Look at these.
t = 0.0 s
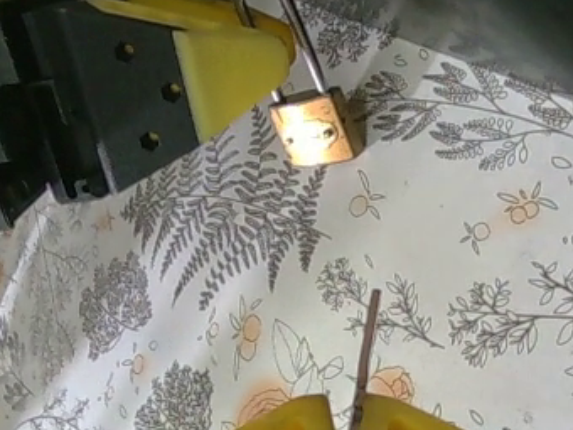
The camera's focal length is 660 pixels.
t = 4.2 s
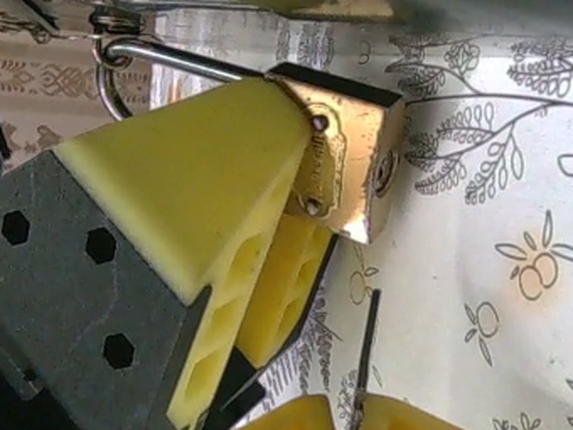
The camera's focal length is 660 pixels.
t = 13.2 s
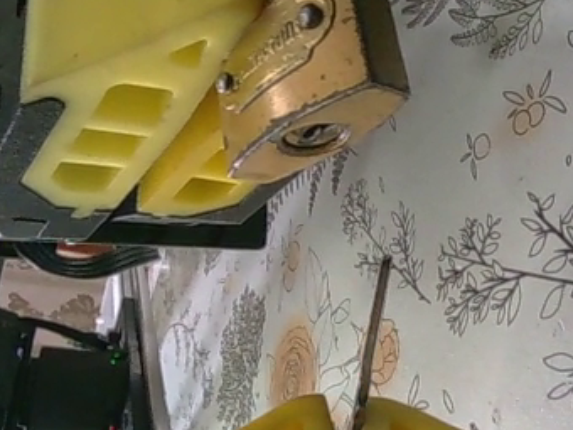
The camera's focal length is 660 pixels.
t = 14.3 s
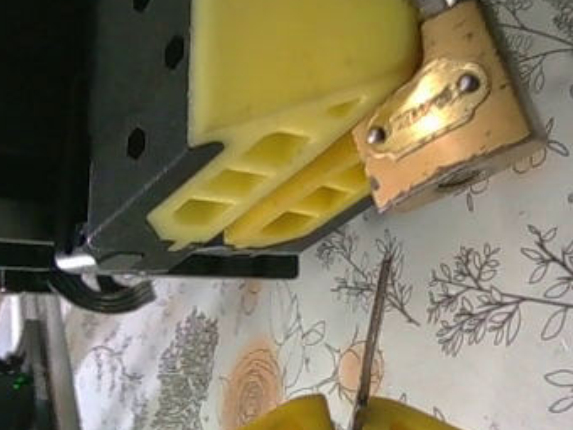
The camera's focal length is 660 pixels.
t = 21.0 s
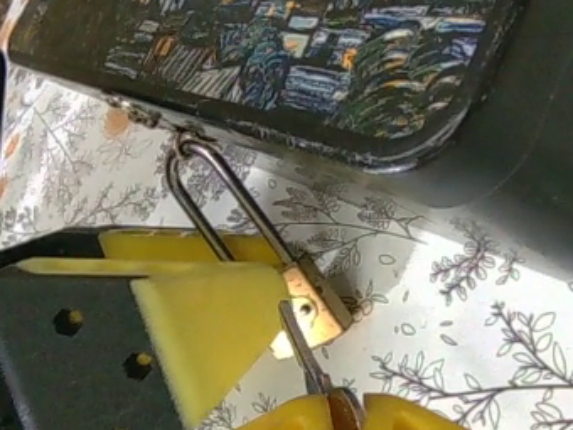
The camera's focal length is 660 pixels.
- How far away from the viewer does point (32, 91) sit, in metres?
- 0.52 m
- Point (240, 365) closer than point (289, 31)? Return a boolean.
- false
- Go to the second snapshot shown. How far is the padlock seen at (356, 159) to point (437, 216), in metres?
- 0.02 m
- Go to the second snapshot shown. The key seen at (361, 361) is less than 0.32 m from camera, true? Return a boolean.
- true
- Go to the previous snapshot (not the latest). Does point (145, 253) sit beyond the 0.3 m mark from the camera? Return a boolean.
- false
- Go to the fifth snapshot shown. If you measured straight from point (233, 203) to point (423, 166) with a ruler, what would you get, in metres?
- 0.19 m
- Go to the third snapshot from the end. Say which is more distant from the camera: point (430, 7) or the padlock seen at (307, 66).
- point (430, 7)
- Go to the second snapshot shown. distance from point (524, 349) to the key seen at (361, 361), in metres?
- 0.05 m
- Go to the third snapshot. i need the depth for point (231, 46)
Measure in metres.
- 0.09 m
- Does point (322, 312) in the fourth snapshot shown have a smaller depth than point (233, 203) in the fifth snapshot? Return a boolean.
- true
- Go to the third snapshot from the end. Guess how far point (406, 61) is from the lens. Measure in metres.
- 0.17 m
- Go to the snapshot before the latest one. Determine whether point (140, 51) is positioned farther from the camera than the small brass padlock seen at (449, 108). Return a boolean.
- true
